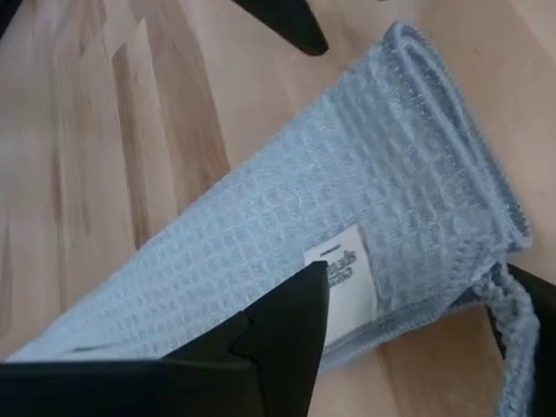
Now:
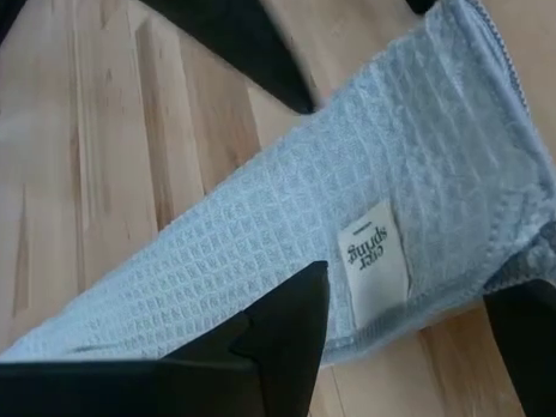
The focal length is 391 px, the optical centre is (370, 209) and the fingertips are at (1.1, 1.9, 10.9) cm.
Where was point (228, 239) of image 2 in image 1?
[200, 257]
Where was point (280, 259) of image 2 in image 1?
[250, 276]
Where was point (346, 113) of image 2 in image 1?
[305, 143]
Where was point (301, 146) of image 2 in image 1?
[264, 170]
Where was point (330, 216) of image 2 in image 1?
[293, 236]
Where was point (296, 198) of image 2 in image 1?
[262, 218]
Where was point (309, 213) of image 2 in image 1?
[274, 234]
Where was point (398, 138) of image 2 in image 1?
[356, 168]
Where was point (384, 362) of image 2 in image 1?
[346, 375]
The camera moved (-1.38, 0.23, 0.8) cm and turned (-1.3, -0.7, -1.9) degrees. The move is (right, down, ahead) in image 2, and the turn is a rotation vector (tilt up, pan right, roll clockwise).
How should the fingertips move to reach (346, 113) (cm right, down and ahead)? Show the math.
Same point in image 1: (305, 143)
Lens distortion: small
Corrected for the turn = (305, 143) rotated by (1.3, 0.7, 1.9) degrees = (312, 132)
Shift in x = 312 − 346 = -34 px
Pixels from centre = 312 − 370 = -58 px
Depth = (focal length × move right − pixels from centre × move ahead) / shift = (391 × (-1.38) − (-58) × 0.8) / (-34) = (-539.58 − (-46.4)) / (-34) = -493.18 / (-34) = 14.5 cm
Right of the camera = (x − centre x) × depth / focal length = (346 − 370) × 14.5 / 391 = -0.9 cm
Down from the camera = (y − centre y) × depth / focal length = (113 − 209) × 14.5 / 391 = -3.6 cm
Offset = (right, down, depth) − fingertips = (-0.9, -3.6, 14.5) − (1.1, 1.9, 10.9) = (-2.0, -5.5, 3.6) cm
Would closing now pinch that exact spot? no
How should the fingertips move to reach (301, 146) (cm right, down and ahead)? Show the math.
Same point in image 1: (264, 170)
Lens distortion: small
Corrected for the turn = (264, 170) rotated by (1.3, 0.7, 1.9) degrees = (270, 158)
Shift in x = 270 − 301 = -31 px
Pixels from centre = 270 − 370 = -100 px
Depth = (focal length × move right − pixels from centre × move ahead) / shift = (391 × (-1.38) − (-100) × 0.8) / (-31) = (-539.58 − (-80)) / (-31) = -459.58 / (-31) = 14.8 cm
Right of the camera = (x − centre x) × depth / focal length = (301 − 370) × 14.8 / 391 = -2.6 cm
Down from the camera = (y − centre y) × depth / focal length = (146 − 209) × 14.8 / 391 = -2.4 cm
Offset = (right, down, depth) − fingertips = (-2.6, -2.4, 14.8) − (1.1, 1.9, 10.9) = (-3.7, -4.3, 3.9) cm
Would closing now pinch that exact spot? no
